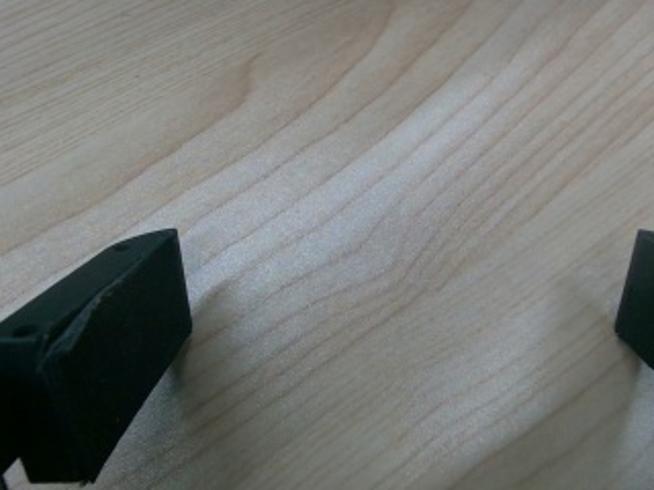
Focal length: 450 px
Input: depth of point <43, 109>
[A] 14.1 cm
[B] 58.7 cm
[C] 28.7 cm
Output: A
Input: depth of point <64, 268>
[A] 11.8 cm
[B] 24.6 cm
Output: A
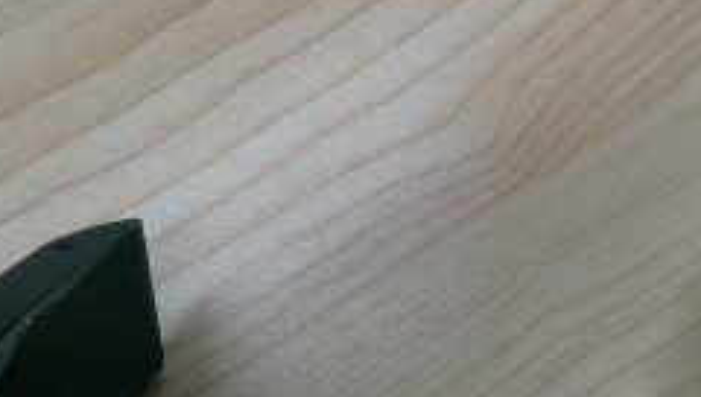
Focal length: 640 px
Input: depth of point <214, 264>
[A] 11.5 cm
[B] 5.3 cm
Output: A
Input: depth of point <141, 261>
[A] 8.5 cm
[B] 68.9 cm
[C] 34.4 cm
[D] 17.1 cm
Output: A
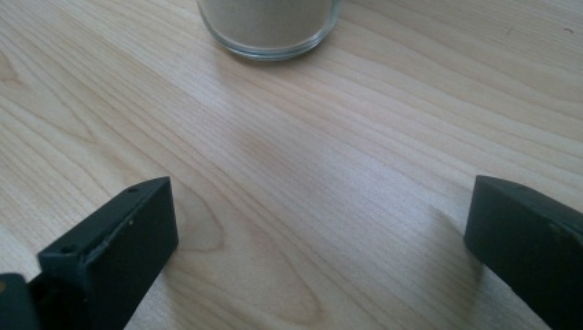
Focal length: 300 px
Input: depth of point <15, 127>
[A] 10.5 cm
[B] 5.1 cm
[C] 7.3 cm
Output: A
Input: depth of point <62, 134>
[A] 6.6 cm
[B] 10.3 cm
Output: B
